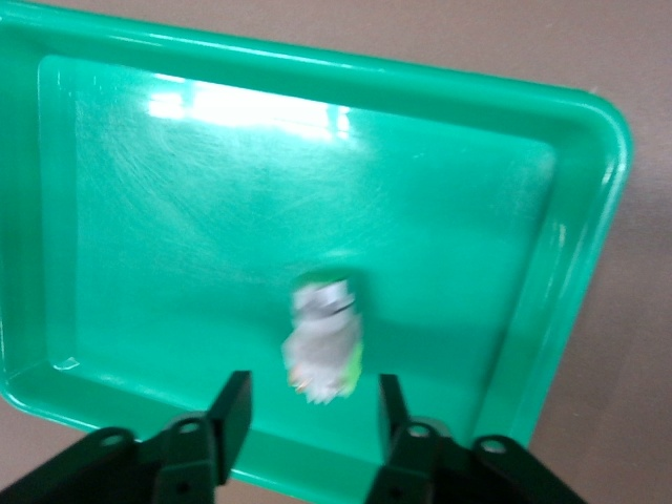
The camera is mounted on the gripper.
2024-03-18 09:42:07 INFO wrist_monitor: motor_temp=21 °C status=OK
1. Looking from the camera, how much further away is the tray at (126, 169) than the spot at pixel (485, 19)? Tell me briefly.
By about 5 centimeters.
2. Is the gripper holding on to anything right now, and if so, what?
No, nothing
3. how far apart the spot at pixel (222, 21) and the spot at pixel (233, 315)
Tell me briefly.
About 17 centimeters, straight-line.
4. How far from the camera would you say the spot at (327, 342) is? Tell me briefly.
Approximately 22 centimeters.
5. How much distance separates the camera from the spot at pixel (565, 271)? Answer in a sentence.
It's about 19 centimeters away.
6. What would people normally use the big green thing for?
Holding or carrying items
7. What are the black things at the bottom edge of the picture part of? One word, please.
Gripper
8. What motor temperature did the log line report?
21 °C
